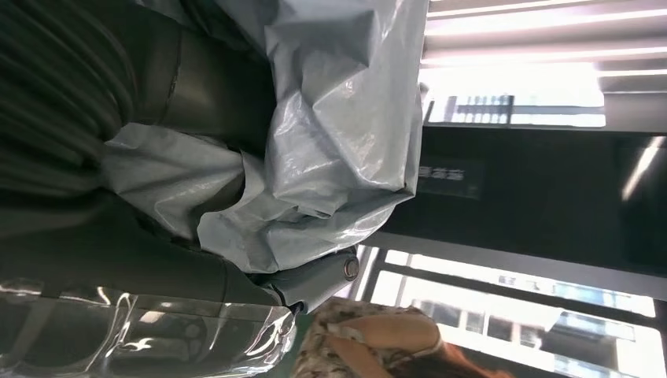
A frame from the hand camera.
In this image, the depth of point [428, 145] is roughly 41 centimeters.
